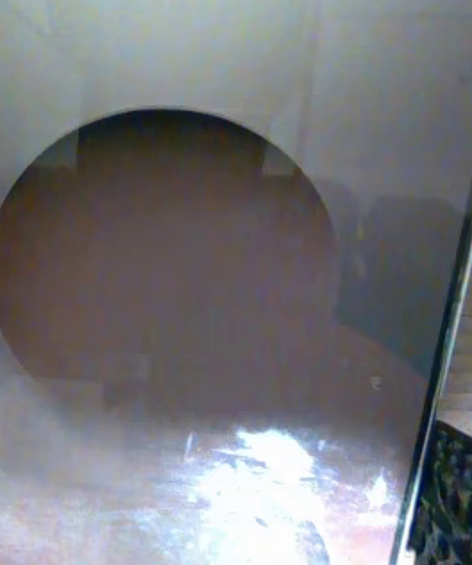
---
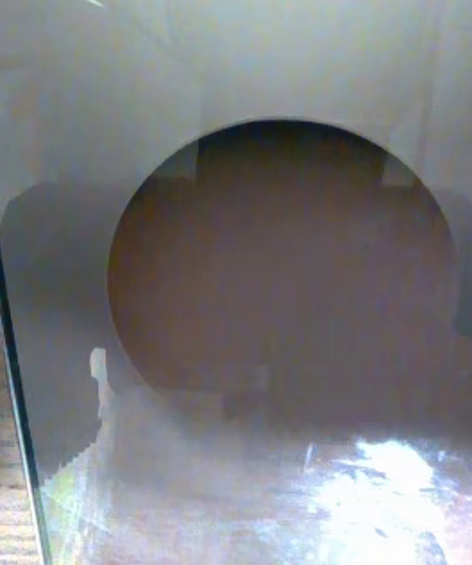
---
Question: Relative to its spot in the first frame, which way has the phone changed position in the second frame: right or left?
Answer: right

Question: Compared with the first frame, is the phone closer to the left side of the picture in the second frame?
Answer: no

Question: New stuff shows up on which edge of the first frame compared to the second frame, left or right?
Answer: right

